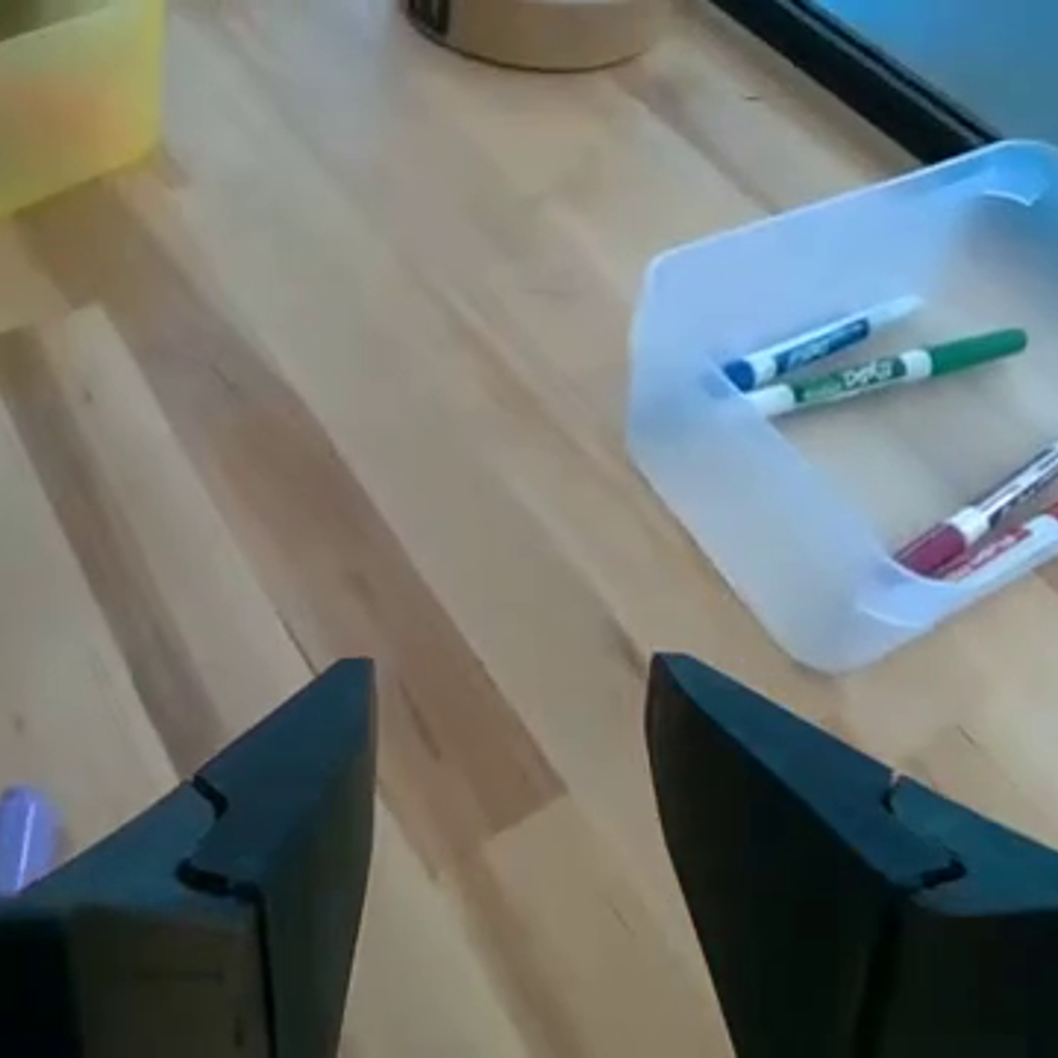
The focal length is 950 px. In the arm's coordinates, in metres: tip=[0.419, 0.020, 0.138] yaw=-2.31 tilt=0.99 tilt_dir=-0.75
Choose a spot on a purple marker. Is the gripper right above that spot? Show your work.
Purple marker: at (13, 839)
Spot straight below the gripper: (469, 962)
Gap right in the picture ~ -0.107 m
Gap up in the picture ~ 0.022 m
Picture right, in the arm's axes = (cos(yaw), sin(yaw)) = (cos(-2.31), sin(-2.31)) = (-0.674, -0.739)
Picture up, in the arm's axes = (-sin(yaw), cos(yaw)) = (0.739, -0.674)
Move = gap right * picture right + gap up * picture up = -0.107 * (-0.674, -0.739) + 0.022 * (0.739, -0.674) = (0.088, 0.064) m
Goal = tip + move = (0.419, 0.020) + (0.088, 0.064) = (0.507, 0.084) m
Distance to move = sqrt(0.088**2 + 0.064**2) = 0.109 m
Lined up (within 0.02 m)? 0.109 >= 0.02, so no
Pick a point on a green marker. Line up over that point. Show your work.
Green marker: at (974, 351)
Spot straight below the gripper: (469, 962)
Gap right in the picture ~ 0.191 m
Gap up in the picture ~ 0.206 m
Picture right, in the arm's axes = (cos(yaw), sin(yaw)) = (cos(-2.31), sin(-2.31)) = (-0.674, -0.739)
Picture up, in the arm's axes = (-sin(yaw), cos(yaw)) = (0.739, -0.674)
Move = gap right * picture right + gap up * picture up = 0.191 * (-0.674, -0.739) + 0.206 * (0.739, -0.674) = (0.023, -0.280) m
Goal = tip + move = (0.419, 0.020) + (0.023, -0.280) = (0.442, -0.260) m
Distance to move = sqrt(0.023**2 + (-0.280)**2) = 0.281 m
Lined up to begin with (within 0.02 m)? 0.281 >= 0.02, so no
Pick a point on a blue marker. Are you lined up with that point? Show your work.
Blue marker: at (809, 348)
Spot straight below the gripper: (469, 962)
Gap right in the picture ~ 0.127 m
Gap up in the picture ~ 0.202 m
Picture right, in the arm's axes = (cos(yaw), sin(yaw)) = (cos(-2.31), sin(-2.31)) = (-0.674, -0.739)
Picture up, in the arm's axes = (-sin(yaw), cos(yaw)) = (0.739, -0.674)
Move = gap right * picture right + gap up * picture up = 0.127 * (-0.674, -0.739) + 0.202 * (0.739, -0.674) = (0.064, -0.230) m
Goal = tip + move = (0.419, 0.020) + (0.064, -0.230) = (0.483, -0.210) m
Distance to move = sqrt(0.064**2 + (-0.230)**2) = 0.239 m
Lined up (within 0.02 m)? 0.239 >= 0.02, so no
